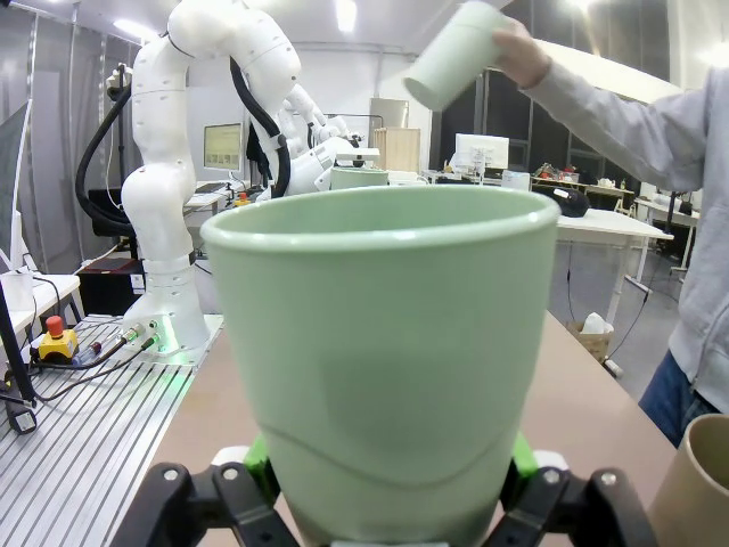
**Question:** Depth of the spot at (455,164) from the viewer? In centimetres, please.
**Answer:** Estimated at 513 centimetres.

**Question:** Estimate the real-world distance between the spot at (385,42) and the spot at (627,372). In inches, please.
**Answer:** 193 inches or so.

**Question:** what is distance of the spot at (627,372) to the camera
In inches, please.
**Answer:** 85 inches, roughly.

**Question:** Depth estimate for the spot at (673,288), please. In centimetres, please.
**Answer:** That's 369 centimetres.

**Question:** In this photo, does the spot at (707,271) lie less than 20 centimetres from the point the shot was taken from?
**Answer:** No

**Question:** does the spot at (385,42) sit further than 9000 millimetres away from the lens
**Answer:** No

